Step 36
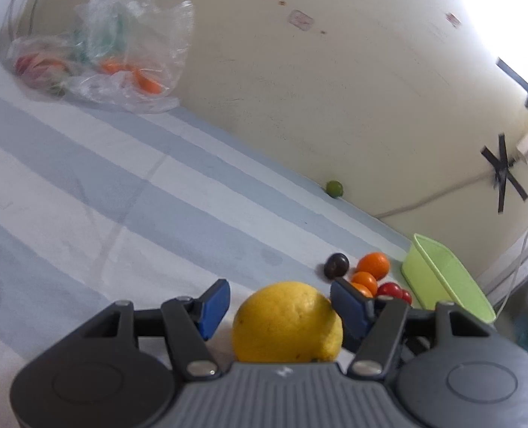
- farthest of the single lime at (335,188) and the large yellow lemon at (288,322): the single lime
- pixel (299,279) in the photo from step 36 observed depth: 9.6 in
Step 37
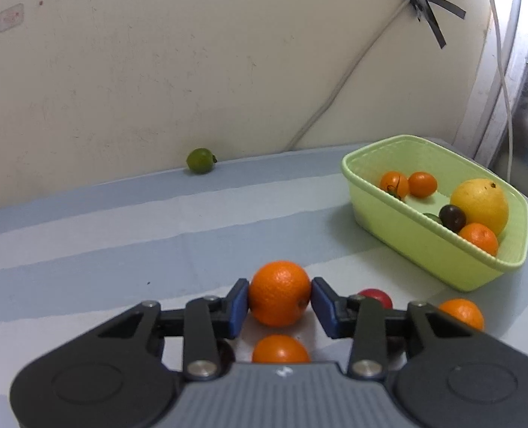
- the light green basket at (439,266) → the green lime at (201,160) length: 10.0 in
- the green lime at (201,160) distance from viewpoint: 11.8 in
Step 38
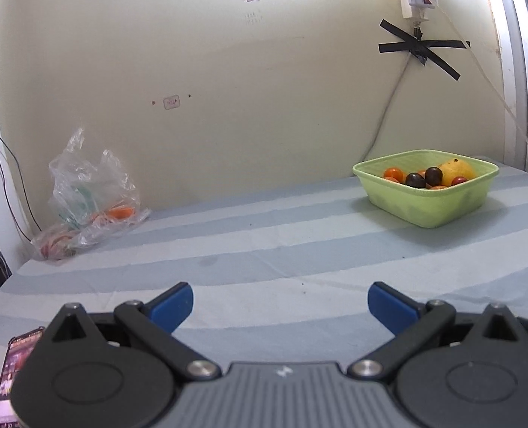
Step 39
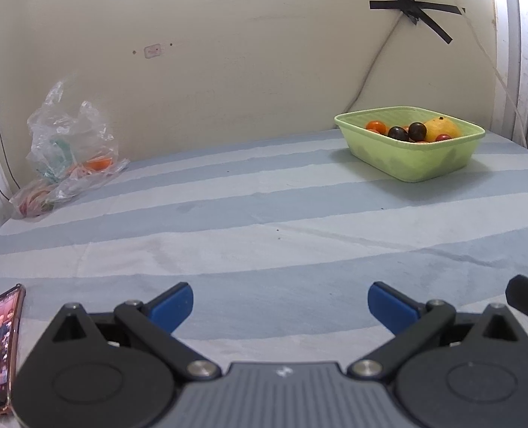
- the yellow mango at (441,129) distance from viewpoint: 11.2 in
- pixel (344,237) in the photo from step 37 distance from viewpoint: 8.8 in
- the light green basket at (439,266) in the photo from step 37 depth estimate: 7.0 in
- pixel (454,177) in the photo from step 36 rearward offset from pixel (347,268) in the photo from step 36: 7.6 in
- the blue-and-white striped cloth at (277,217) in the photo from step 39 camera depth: 10.8 in
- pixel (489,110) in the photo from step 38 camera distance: 18.0 in
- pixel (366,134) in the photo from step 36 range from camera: 17.1 in
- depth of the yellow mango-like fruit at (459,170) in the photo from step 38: 11.3 in
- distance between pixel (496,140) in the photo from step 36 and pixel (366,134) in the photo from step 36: 11.4 in
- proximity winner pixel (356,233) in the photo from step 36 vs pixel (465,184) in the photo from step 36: pixel (356,233) in the photo from step 36
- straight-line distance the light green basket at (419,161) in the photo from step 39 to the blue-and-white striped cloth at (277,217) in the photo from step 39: 6.4 in
